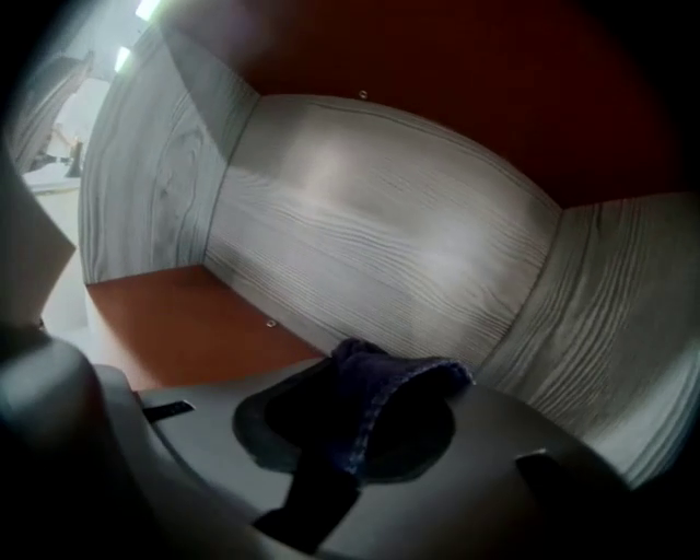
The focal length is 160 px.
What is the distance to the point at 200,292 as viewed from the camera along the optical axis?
12.6cm

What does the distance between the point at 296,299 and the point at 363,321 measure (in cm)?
5.9

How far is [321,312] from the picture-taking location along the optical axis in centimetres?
13.2

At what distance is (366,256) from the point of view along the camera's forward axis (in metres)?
0.12

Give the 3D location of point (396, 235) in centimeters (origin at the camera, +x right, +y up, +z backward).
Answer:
(3.1, 2.9, -10.8)

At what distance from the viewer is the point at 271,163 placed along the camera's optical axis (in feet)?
0.40

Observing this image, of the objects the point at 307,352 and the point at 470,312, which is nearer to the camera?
the point at 470,312

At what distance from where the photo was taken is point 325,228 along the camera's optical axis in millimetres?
119

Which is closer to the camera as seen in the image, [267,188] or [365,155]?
[365,155]

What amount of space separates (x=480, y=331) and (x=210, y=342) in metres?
0.20

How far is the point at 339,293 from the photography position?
0.13 m

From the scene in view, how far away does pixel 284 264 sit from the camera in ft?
0.44

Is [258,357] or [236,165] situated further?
[236,165]

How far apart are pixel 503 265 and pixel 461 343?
0.07m

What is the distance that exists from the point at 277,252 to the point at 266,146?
101 millimetres

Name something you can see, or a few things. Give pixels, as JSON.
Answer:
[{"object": "cloth", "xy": [410, 373]}]

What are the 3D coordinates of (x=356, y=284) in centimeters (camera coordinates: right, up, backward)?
(0.4, -0.5, -12.1)

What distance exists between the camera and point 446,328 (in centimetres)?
11.0
